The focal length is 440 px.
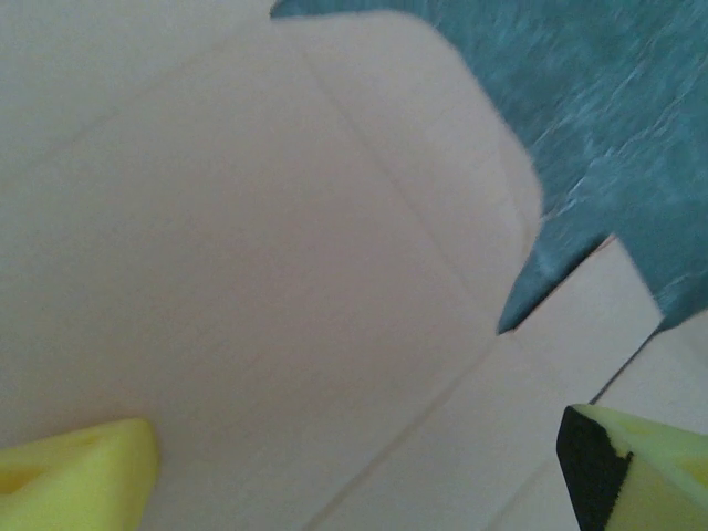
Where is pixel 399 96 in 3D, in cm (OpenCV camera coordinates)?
(1.3, -4.4, 11.1)

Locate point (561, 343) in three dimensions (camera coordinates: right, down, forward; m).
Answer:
(0.064, 0.023, 0.130)

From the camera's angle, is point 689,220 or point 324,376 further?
point 689,220

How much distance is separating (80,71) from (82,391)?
6.8cm

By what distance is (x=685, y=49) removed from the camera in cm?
14.0

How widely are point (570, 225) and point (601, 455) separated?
7.2cm

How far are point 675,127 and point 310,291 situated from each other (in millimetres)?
131

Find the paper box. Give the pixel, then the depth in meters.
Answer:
(277,278), 0.104 meters

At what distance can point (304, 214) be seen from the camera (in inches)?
4.15

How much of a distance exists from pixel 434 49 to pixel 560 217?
6.0 centimetres

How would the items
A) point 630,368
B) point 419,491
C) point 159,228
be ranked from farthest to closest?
point 630,368
point 419,491
point 159,228

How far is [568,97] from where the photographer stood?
0.417 ft

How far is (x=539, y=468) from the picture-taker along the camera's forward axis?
0.129 m

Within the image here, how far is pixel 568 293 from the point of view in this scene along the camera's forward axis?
0.130 metres

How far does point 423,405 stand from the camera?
0.117 metres

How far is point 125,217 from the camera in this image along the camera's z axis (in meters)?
0.094

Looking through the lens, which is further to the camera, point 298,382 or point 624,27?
point 624,27

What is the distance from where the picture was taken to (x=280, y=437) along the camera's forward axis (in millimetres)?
106
